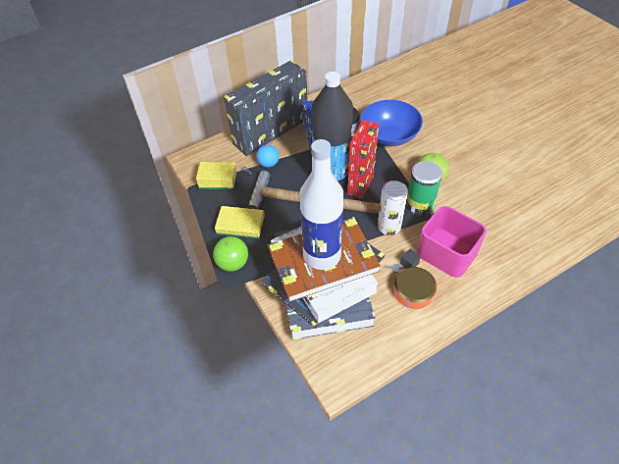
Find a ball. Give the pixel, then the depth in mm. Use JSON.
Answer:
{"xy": [267, 156], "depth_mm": 1314}

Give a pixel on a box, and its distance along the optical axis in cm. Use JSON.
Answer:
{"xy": [267, 107], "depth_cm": 131.8}

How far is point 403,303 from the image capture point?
1112mm

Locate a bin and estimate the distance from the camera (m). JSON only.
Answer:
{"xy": [454, 237], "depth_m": 1.215}

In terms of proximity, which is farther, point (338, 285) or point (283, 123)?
point (283, 123)

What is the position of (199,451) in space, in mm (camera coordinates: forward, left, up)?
(1836, 373, -743)

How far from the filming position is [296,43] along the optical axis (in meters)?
1.571

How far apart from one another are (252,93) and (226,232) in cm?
34.4

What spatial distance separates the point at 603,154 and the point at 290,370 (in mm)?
1241

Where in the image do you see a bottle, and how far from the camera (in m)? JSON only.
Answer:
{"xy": [334, 125], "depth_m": 1.127}

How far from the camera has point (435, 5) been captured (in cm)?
177.9

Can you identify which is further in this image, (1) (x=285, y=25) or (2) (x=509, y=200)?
(1) (x=285, y=25)

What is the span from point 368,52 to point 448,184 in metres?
0.674

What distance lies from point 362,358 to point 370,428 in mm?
926

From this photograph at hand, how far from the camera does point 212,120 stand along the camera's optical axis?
1.600 m

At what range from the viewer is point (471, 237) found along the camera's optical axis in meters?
1.187

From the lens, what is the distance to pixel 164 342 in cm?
207.0

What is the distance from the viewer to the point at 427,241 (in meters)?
1.132

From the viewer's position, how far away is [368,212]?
1254 millimetres

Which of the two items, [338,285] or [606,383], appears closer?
[338,285]

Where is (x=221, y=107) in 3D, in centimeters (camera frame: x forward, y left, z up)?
(158.4, 26.3, 37.2)
